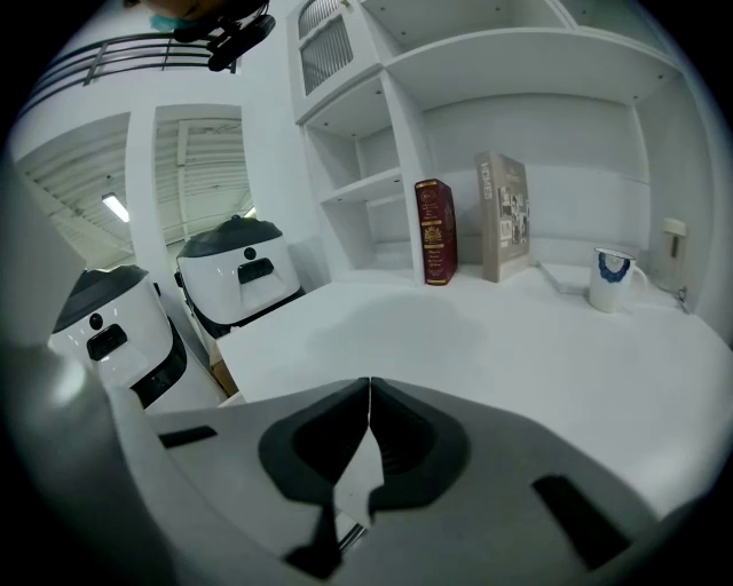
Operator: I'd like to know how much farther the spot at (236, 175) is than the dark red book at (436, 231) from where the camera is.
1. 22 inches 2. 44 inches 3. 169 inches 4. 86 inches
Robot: 4. 86 inches
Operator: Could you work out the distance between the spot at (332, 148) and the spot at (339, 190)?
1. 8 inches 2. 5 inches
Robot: 1. 8 inches
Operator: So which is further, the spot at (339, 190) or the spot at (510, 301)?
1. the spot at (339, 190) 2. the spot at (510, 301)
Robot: 1. the spot at (339, 190)
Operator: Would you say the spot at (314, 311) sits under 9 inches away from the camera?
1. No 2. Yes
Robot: 1. No
